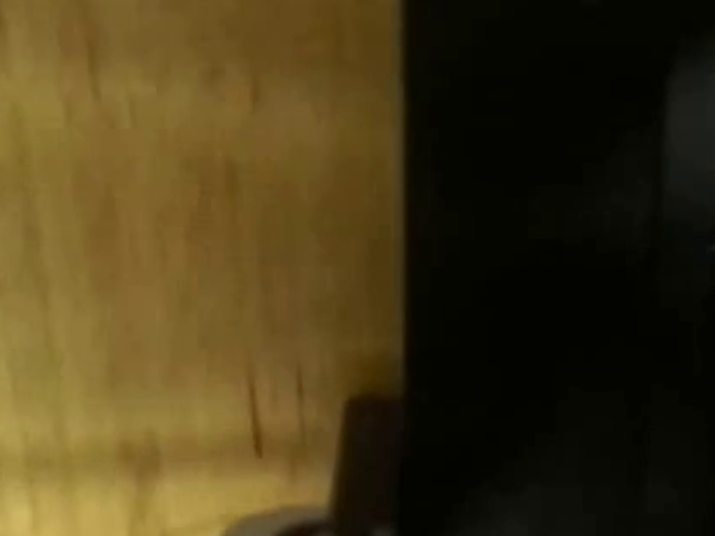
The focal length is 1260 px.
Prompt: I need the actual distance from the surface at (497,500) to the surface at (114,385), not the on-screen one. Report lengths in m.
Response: 0.056 m

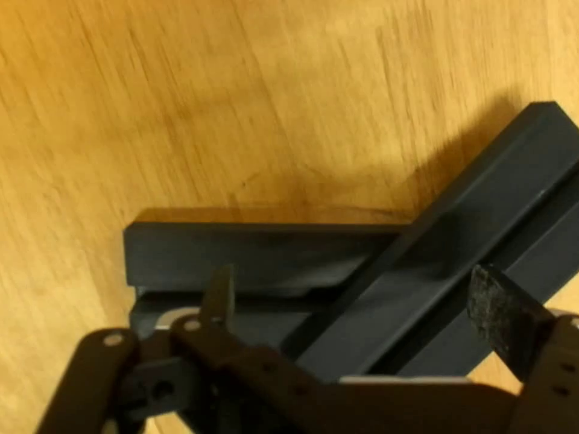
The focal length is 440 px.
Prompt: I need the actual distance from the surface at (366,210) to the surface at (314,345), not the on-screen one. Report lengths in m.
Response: 0.066 m

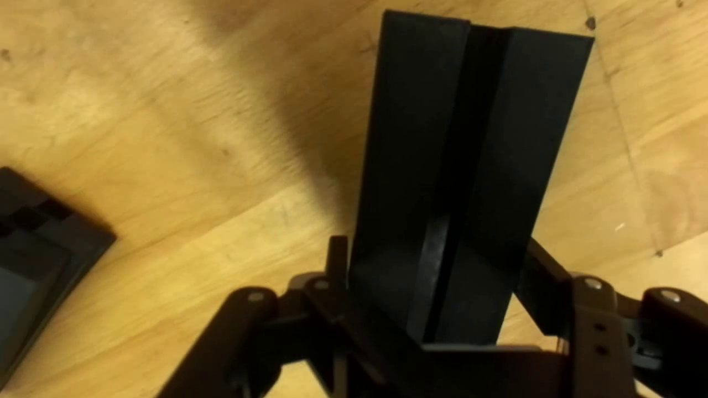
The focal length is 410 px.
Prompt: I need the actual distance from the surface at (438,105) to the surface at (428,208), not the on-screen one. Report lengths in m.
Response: 0.035 m

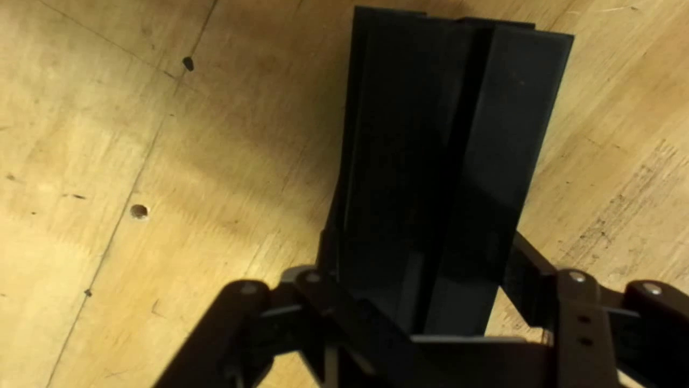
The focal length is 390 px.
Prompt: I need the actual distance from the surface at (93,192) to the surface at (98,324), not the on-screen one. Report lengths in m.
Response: 0.093 m

